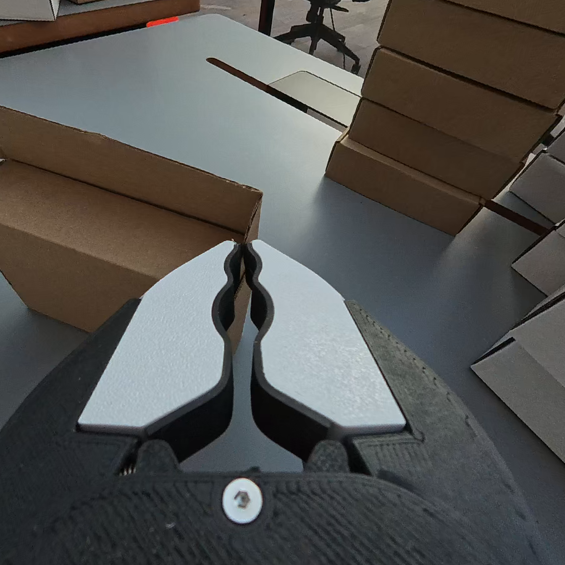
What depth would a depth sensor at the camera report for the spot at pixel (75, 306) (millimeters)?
196 mm
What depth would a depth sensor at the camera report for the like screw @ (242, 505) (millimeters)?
54 mm
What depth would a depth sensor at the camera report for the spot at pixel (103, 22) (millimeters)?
512 mm
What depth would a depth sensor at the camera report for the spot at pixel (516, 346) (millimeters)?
239 mm
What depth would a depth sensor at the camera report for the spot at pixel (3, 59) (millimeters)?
410 mm
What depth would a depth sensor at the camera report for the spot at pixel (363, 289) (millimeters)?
303 mm
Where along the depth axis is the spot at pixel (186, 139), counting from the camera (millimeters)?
382 mm
